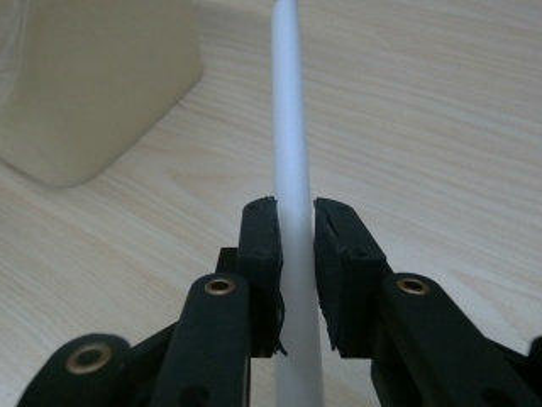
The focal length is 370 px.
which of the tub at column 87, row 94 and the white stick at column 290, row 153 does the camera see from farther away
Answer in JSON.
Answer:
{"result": "tub"}
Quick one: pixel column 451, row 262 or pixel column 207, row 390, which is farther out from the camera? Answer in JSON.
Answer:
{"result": "pixel column 451, row 262"}
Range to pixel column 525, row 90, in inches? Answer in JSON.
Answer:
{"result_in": 9.4}
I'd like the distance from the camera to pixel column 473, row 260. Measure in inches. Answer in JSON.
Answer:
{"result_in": 6.9}
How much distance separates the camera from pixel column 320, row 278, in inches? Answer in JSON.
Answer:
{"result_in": 3.7}
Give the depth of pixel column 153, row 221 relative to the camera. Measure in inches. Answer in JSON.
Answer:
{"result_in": 7.8}
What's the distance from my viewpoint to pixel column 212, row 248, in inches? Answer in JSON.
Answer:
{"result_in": 7.3}
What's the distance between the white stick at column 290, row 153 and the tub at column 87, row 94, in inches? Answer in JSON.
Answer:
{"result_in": 4.7}
